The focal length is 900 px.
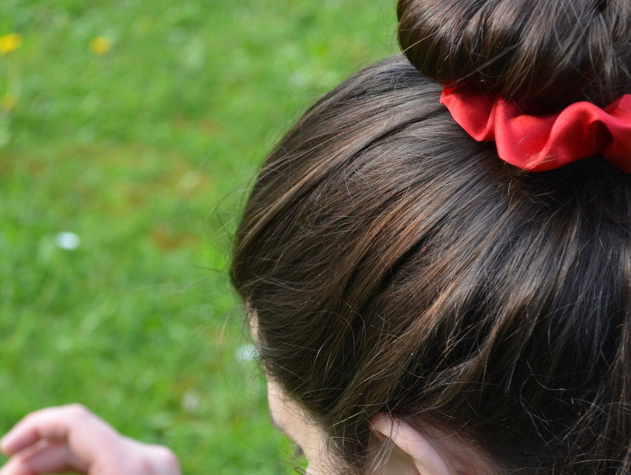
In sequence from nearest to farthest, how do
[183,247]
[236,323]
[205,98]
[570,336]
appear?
[570,336], [236,323], [183,247], [205,98]

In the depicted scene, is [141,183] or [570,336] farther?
[141,183]

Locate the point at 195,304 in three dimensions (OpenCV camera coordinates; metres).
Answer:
(-0.35, 0.20, 2.63)

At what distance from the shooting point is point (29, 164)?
300 cm

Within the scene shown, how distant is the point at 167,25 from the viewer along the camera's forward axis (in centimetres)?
358

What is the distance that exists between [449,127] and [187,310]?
1.70 meters

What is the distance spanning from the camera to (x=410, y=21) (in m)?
1.00

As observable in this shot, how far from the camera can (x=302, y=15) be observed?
3667 mm

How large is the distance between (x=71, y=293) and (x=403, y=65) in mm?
1682

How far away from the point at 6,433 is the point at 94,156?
1.12 metres

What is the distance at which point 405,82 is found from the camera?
1.14 m

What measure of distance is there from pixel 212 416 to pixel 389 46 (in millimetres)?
1342

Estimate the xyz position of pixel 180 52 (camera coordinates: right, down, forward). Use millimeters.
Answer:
(-511, -700, 3486)

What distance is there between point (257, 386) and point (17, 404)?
2.00 feet

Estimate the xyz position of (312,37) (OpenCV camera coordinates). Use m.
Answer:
(-0.01, -0.78, 3.56)

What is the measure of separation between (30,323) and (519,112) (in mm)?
1854

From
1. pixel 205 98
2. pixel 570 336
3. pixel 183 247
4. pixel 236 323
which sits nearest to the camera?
pixel 570 336

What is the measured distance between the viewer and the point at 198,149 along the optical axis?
3.10m

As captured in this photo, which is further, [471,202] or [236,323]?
[236,323]

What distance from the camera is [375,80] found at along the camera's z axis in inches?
46.2

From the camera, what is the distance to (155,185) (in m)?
3.01

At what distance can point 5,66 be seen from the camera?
3.30 m

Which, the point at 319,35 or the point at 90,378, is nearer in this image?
the point at 90,378
